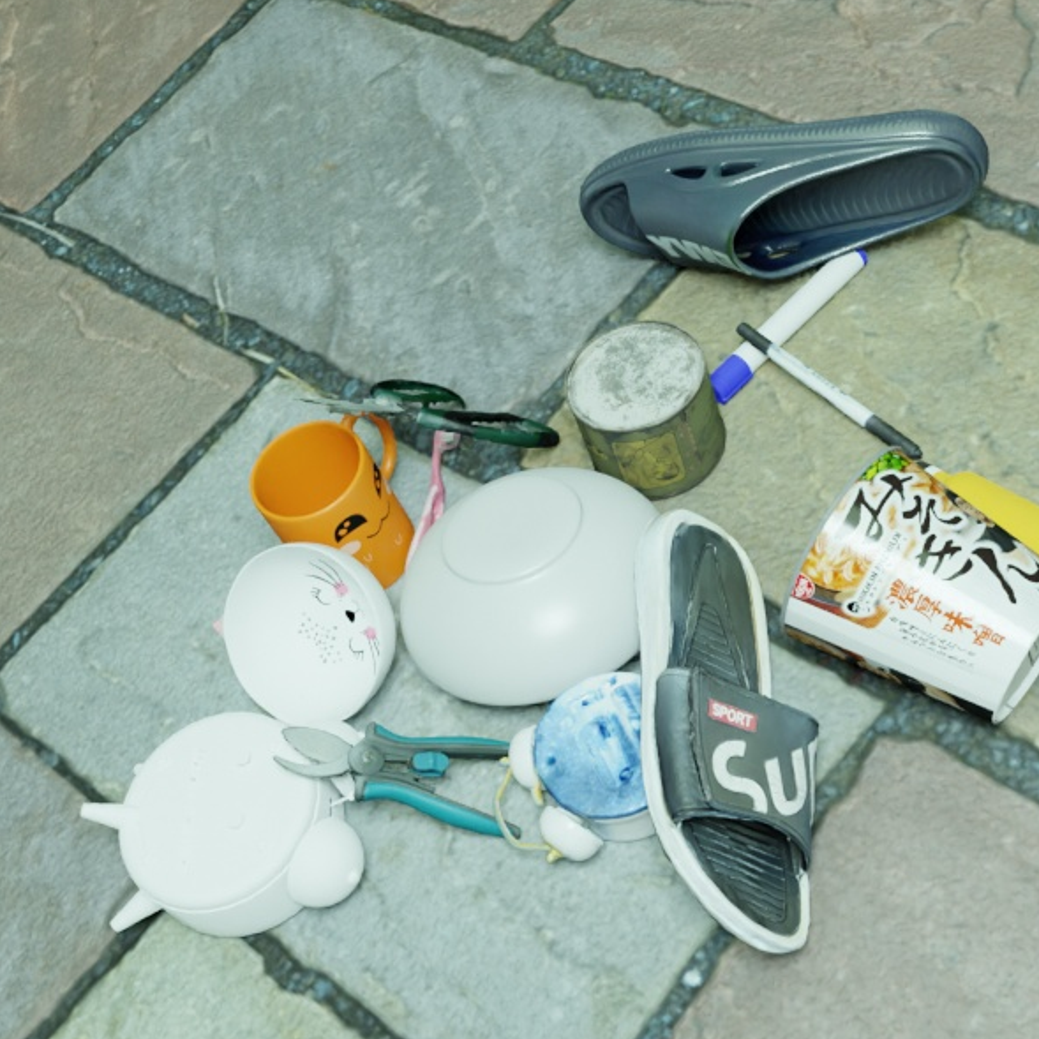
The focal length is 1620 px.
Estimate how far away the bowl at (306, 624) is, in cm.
100.3
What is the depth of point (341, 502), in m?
1.009
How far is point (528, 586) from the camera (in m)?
0.943
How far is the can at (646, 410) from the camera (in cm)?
102.7
